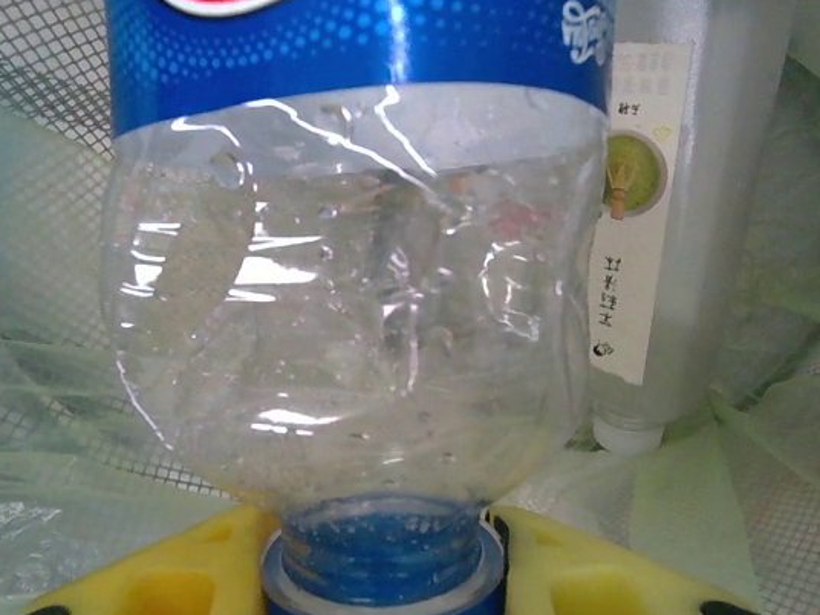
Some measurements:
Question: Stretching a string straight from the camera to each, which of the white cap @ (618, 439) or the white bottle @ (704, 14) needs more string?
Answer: the white cap

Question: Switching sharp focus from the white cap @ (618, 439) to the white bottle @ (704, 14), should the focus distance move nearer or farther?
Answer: nearer

